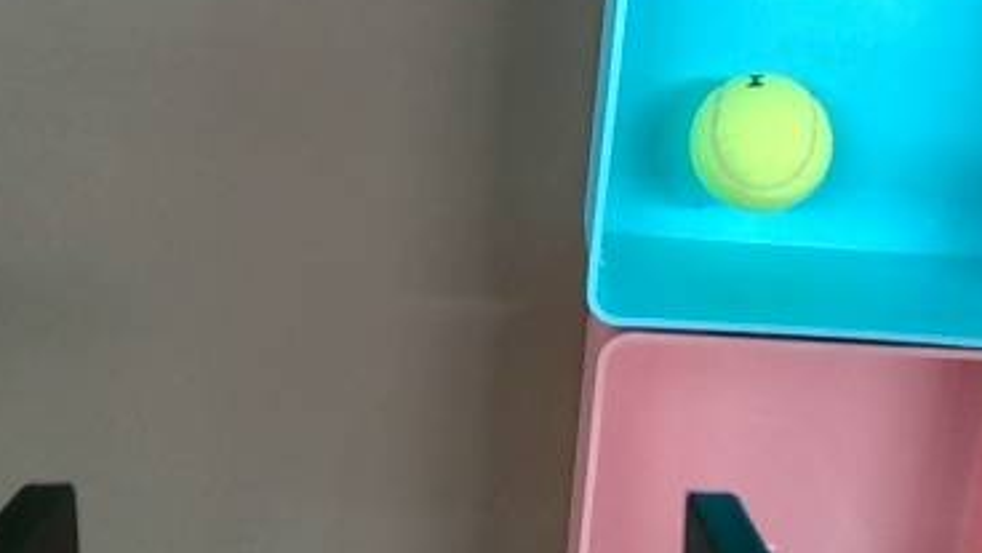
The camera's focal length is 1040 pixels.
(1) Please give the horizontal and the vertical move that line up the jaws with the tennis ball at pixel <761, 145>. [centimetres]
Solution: 15 cm to the right / 2 cm up
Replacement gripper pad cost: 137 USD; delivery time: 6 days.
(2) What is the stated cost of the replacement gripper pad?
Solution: The stated cost of the replacement gripper pad is 137 USD.
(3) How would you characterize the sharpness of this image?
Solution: Slightly soft and grainy.
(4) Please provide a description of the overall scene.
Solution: The photo shows a plain brownish-grey surface with a blue container and a pink container beside each other on the right. A yellow-green tennis ball rests in the blue container. Two dark gripper fingertips are visible along the bottom edge.
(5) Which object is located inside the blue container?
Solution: A tennis ball is inside the blue container.
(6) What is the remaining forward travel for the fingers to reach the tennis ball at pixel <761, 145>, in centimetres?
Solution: 31 cm
